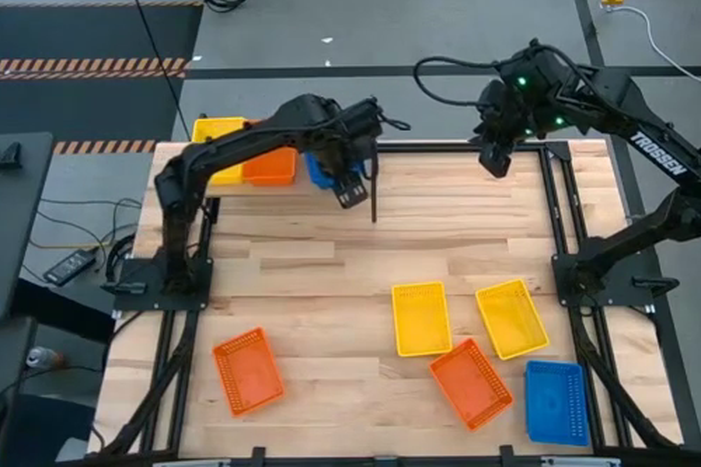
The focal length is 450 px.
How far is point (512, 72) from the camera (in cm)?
62.2
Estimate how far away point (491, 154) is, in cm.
70.1
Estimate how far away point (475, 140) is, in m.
0.785
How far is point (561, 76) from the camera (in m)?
0.613
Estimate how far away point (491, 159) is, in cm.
69.9
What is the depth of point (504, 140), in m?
0.727
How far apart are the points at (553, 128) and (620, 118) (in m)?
0.100
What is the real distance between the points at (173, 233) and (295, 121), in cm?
31.3
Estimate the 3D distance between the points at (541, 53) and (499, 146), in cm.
15.8
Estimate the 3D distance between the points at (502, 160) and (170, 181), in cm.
53.3
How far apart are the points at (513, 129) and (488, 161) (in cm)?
6.9
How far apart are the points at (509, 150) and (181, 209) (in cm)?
54.0
